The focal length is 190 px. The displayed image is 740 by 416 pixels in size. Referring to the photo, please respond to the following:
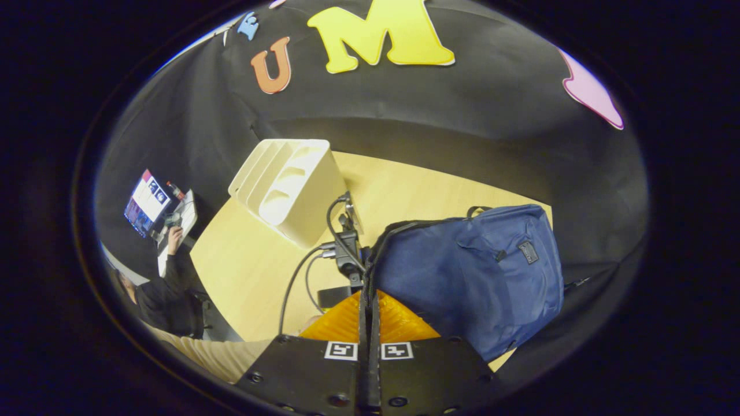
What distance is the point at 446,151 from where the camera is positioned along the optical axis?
430 millimetres

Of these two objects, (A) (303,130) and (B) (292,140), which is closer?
(B) (292,140)

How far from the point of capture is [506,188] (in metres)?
0.404

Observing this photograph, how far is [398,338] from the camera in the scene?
0.080 m

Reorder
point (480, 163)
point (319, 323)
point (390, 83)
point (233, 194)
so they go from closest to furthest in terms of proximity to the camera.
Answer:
point (319, 323), point (390, 83), point (480, 163), point (233, 194)

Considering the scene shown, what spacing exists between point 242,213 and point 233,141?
1.719 feet

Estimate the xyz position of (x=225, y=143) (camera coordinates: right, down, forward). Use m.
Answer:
(-0.767, -0.506, 0.729)

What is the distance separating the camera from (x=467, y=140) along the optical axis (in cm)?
35.8

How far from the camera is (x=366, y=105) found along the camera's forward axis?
426 millimetres

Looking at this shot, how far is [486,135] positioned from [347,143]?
1.534 ft

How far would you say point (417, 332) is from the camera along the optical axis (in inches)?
3.28

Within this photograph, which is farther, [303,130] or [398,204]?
[303,130]

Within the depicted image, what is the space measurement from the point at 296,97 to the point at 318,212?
490 millimetres

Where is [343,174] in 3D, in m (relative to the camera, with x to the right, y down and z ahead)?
(-0.076, -0.194, 0.618)

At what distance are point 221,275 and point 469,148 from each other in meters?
0.896

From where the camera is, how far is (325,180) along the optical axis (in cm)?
42.5

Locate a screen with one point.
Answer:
[147, 202]

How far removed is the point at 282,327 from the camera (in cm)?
38.5

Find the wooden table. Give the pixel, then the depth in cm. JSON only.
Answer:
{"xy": [417, 185], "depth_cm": 51.3}
